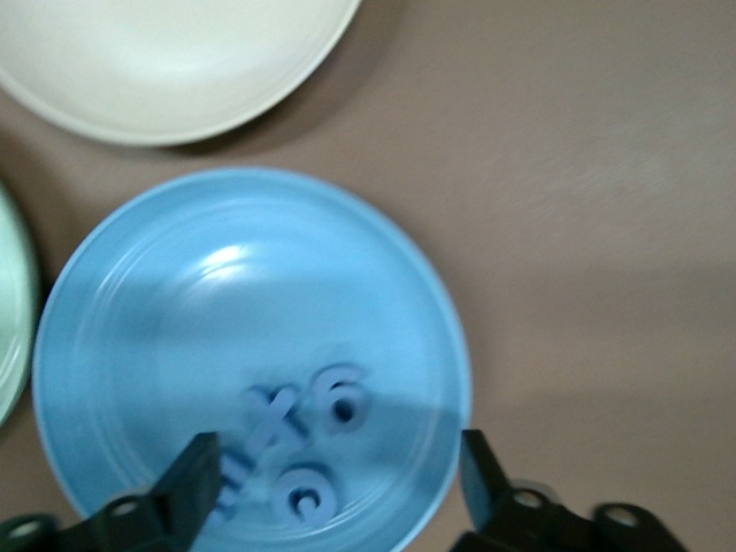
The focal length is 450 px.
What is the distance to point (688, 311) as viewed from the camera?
0.679ft

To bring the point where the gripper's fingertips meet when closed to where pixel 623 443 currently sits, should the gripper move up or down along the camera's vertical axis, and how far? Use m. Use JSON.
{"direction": "down", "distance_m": 0.020}

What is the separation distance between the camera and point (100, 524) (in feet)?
0.343

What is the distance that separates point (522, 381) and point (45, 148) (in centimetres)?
26.6

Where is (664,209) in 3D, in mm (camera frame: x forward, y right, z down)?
(205, 136, -32)

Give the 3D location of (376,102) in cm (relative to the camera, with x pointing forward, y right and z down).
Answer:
(21.1, 0.3, -8.3)

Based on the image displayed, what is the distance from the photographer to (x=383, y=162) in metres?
0.213

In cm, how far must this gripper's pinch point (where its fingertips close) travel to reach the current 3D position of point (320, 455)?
6.0

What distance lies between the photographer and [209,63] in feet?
0.695

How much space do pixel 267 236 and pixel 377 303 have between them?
0.061m

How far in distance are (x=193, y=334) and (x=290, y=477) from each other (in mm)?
84

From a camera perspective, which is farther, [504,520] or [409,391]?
[409,391]

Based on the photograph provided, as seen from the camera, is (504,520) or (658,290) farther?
(658,290)

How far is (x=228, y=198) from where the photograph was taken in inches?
8.08

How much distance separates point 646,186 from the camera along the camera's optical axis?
0.204 metres

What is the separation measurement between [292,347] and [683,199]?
0.196m

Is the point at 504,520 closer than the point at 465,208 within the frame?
Yes

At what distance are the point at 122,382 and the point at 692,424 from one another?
277mm

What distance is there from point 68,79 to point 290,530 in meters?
0.240

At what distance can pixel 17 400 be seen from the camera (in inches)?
9.21

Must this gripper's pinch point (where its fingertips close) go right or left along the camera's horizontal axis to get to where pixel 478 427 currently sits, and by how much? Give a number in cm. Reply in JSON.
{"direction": "right", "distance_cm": 6.4}

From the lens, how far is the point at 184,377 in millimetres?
221

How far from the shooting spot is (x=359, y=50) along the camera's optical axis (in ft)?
0.689

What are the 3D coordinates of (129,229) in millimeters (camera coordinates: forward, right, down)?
(202, -111, -22)

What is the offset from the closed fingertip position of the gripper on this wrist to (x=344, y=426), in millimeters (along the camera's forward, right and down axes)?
(47, -2, 11)
